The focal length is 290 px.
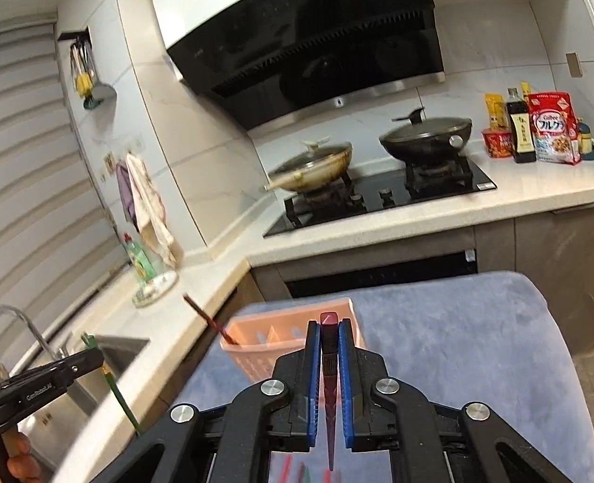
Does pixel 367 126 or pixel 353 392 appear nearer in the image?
pixel 353 392

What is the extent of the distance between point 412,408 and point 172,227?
1039 millimetres

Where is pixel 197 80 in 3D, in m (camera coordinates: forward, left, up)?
(0.937, 0.387, 0.603)

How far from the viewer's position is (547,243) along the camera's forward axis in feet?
1.924

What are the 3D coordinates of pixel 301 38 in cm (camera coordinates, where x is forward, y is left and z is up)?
(78.9, 0.5, 66.6)

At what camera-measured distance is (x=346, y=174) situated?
114.0cm

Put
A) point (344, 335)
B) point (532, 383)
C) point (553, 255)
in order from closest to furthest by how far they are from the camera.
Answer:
point (344, 335)
point (532, 383)
point (553, 255)

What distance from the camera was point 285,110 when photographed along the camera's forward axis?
116.0 centimetres

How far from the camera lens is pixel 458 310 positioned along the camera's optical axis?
1.470 ft

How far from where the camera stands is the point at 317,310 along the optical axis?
38.0 centimetres

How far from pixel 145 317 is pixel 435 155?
1016 millimetres

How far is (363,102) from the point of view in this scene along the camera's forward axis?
1118mm

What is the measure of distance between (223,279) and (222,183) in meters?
0.450

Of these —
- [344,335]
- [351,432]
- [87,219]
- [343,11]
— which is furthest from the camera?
[87,219]

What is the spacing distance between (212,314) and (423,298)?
1.707 feet

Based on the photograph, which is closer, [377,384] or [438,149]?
[377,384]

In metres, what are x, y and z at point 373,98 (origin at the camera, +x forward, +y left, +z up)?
(1.096, -0.306, 0.609)

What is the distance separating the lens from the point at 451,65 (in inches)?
36.03

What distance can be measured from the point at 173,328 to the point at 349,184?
826 millimetres

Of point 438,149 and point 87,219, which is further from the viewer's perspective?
point 87,219

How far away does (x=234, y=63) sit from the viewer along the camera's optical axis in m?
0.877

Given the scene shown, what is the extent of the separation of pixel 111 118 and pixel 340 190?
3.009ft

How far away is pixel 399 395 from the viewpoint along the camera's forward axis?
65 mm
